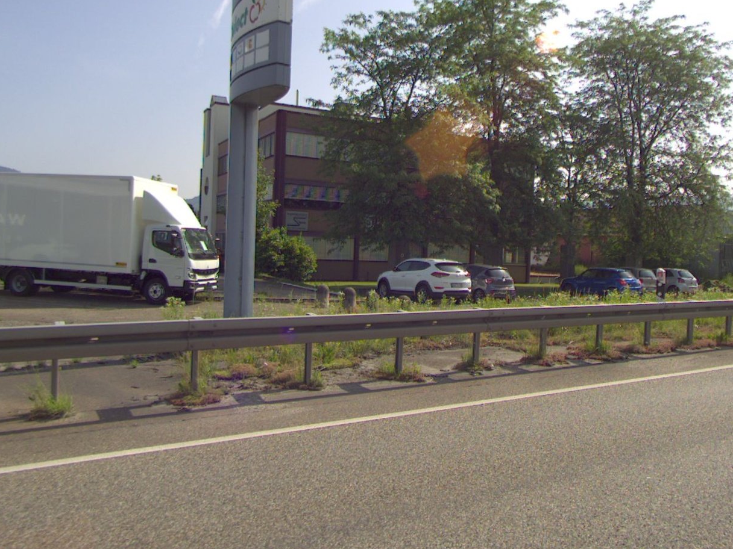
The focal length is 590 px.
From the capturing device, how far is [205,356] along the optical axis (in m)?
7.29

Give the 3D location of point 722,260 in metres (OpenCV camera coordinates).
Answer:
(25.38, -0.96, 42.90)

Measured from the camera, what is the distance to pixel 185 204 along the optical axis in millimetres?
17880

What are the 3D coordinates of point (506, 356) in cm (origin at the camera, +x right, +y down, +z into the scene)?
(204, 116, 881)

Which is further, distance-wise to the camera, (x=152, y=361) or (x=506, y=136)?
(x=506, y=136)

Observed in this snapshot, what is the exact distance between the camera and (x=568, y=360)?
8.83 meters

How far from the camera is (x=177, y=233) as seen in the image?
16303 mm

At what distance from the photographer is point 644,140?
37.1 metres

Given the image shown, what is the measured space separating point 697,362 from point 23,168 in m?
17.1

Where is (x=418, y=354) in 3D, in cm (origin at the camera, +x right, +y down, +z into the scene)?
(76, 113, 883)

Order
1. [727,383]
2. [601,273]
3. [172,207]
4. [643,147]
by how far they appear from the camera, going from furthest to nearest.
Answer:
[643,147]
[601,273]
[172,207]
[727,383]

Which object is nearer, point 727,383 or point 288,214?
point 727,383

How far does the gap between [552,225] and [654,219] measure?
946cm

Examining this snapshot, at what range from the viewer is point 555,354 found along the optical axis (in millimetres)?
9041

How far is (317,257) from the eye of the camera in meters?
37.0

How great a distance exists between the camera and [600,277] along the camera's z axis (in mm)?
28795

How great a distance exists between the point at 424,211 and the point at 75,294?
15.4 metres

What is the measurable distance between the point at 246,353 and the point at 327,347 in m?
1.16

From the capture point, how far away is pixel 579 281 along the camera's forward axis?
29.8 metres

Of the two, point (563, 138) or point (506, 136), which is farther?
point (563, 138)

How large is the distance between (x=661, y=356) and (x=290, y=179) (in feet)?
94.4

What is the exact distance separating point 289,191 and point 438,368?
2895 cm

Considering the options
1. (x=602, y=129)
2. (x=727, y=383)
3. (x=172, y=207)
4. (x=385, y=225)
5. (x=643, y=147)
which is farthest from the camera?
(x=643, y=147)
